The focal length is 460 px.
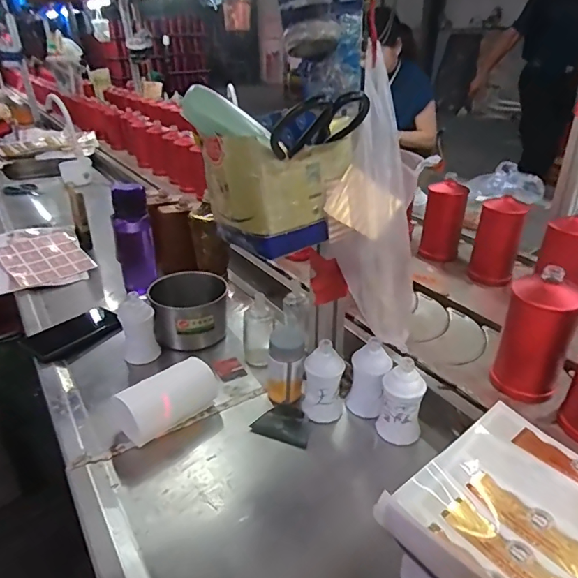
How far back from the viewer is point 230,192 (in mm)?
515

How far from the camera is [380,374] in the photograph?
632 millimetres

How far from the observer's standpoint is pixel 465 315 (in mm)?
840

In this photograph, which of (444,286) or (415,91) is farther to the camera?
(415,91)

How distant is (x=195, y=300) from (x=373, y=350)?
359 mm

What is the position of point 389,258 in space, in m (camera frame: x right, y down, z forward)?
(0.117, -0.035, 0.528)

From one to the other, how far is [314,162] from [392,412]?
337mm

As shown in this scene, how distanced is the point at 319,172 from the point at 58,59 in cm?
160.8

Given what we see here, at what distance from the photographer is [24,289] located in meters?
0.968

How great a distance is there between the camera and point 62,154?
193.5 cm

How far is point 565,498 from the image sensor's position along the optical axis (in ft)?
1.582

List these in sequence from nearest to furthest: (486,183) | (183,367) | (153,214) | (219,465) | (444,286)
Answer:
(219,465), (183,367), (444,286), (153,214), (486,183)

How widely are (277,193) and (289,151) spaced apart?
44 millimetres

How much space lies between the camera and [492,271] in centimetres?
96.5

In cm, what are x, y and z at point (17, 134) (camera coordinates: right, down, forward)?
(-125.5, -71.5, 210.7)

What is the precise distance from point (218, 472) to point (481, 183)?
122.2 centimetres

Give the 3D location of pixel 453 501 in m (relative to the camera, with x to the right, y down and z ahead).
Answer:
(0.168, 0.217, 0.467)

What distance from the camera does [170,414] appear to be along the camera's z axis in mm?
636

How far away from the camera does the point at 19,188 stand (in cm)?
159.5

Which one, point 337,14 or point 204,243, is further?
point 204,243

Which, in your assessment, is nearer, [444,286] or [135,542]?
[135,542]

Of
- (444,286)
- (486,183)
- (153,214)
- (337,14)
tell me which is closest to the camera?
(337,14)

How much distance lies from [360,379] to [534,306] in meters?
0.254
